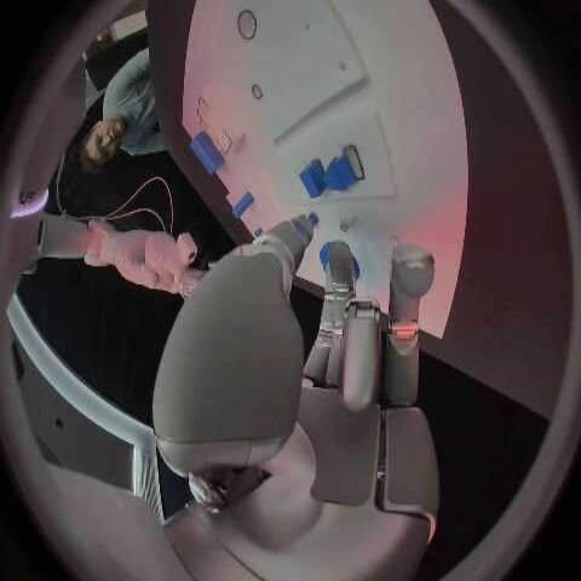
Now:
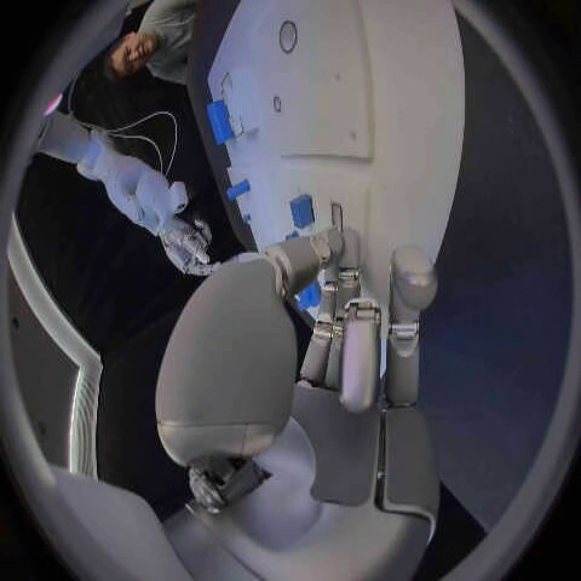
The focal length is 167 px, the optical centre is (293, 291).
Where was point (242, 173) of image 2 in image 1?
[242, 189]
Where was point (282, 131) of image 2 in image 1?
[269, 112]
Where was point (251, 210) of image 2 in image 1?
[260, 221]
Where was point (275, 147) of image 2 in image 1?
[266, 135]
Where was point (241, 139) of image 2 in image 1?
[231, 154]
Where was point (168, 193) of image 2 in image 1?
[177, 247]
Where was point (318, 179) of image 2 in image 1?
[321, 135]
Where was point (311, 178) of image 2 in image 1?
[313, 140]
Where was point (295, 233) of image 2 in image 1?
[313, 213]
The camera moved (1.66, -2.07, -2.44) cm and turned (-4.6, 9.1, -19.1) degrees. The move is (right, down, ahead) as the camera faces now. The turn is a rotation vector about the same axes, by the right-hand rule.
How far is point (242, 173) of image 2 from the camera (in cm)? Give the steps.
Match in image 1: (242, 189)
Lens distortion: too large to triangulate
Estimated depth ≈ 25.0 cm
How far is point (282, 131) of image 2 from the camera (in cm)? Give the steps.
Match in image 1: (269, 112)
Lens distortion: too large to triangulate
Estimated depth ≈ 12.8 cm
